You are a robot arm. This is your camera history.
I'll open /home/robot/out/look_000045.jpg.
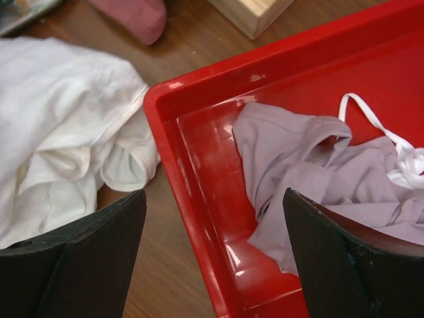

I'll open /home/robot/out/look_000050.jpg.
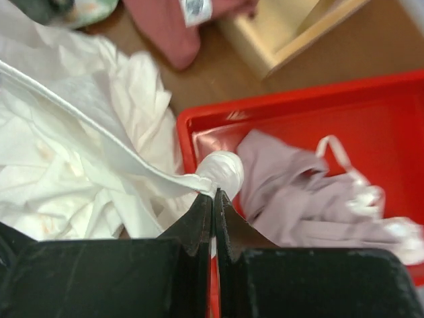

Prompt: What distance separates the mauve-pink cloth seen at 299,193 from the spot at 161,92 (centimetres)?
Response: 23.0 cm

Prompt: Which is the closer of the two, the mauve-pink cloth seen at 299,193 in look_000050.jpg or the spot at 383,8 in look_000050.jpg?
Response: the mauve-pink cloth seen at 299,193 in look_000050.jpg

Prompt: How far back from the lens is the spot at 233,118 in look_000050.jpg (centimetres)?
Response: 37.4 cm

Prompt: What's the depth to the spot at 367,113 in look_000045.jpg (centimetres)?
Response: 31.9 cm

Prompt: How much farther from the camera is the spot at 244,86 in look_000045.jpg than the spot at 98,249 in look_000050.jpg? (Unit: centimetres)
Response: 27.9 cm

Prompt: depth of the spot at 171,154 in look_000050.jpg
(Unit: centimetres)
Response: 33.2 cm

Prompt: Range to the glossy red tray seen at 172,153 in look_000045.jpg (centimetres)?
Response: 25.6 cm

